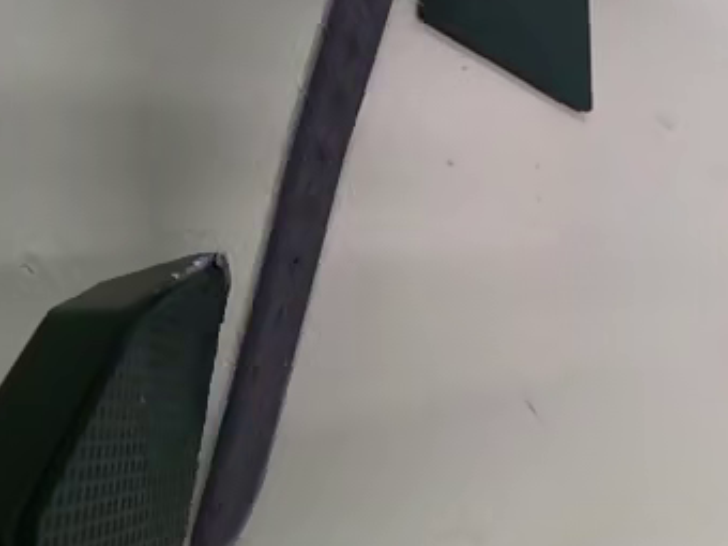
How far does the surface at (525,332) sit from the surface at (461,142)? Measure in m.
Roughly 0.044 m.

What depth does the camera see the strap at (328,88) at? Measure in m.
Approximately 0.109 m.

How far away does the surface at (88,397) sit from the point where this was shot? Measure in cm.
That's 6.7 cm.

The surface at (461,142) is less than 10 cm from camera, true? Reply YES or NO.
NO

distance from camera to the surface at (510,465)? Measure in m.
Estimated at 0.163 m.

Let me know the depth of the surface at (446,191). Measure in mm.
Roughly 175 mm.

